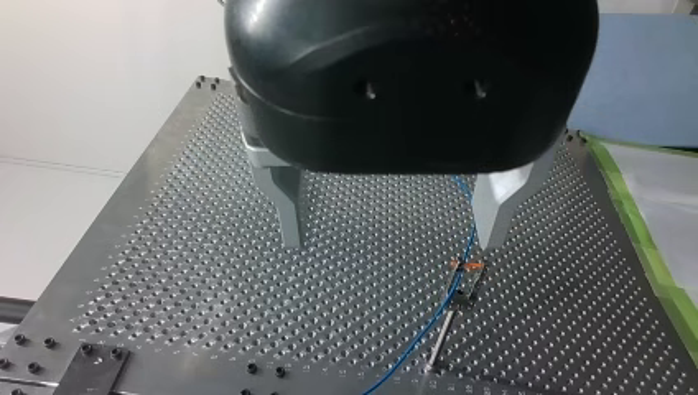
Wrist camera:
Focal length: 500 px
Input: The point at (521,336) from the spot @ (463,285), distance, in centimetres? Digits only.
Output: 17.7
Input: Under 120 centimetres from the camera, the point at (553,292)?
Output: yes
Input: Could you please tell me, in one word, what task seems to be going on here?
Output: Grasping
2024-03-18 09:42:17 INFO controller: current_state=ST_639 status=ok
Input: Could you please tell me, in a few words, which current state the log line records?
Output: ST_639
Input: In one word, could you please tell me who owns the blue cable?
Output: Unknown
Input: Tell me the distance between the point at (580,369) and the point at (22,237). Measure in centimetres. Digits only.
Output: 160.1
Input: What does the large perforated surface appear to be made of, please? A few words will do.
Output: Grey metal
